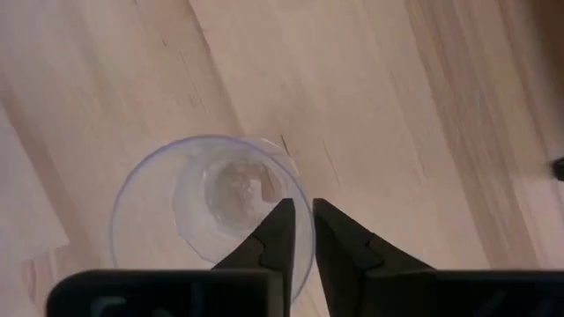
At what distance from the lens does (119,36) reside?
0.172 m

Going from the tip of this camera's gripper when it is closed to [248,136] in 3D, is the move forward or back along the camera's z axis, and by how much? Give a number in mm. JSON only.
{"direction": "forward", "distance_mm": 66}

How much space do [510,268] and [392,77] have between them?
141 mm

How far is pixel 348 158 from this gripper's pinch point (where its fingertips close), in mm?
74

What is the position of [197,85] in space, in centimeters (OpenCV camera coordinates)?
(-5.0, -4.6, 17.3)

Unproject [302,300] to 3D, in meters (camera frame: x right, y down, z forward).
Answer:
(0.015, 0.092, 0.186)

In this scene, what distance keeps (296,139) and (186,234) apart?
92mm

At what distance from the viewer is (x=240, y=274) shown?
0.035 metres

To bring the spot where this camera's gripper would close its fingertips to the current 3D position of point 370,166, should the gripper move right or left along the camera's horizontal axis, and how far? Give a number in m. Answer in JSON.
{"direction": "right", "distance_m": 0.044}

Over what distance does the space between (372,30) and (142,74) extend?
0.140m

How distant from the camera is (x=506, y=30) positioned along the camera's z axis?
16.1 centimetres

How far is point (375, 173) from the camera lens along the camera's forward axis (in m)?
0.174

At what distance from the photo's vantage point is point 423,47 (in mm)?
164

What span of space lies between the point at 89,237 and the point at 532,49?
296mm

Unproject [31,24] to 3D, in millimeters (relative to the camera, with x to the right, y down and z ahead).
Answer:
(-153, -84, 174)

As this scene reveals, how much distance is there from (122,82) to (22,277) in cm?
15.3

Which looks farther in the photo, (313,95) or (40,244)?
(40,244)

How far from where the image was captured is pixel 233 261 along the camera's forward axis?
6.1 cm

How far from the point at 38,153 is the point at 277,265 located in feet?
0.662

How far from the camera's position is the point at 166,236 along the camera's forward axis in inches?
7.18

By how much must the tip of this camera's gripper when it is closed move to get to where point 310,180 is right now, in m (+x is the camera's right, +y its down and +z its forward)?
(0.008, -0.006, 0.067)

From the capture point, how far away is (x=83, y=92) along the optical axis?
17.8 cm

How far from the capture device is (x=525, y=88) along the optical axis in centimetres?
16.4
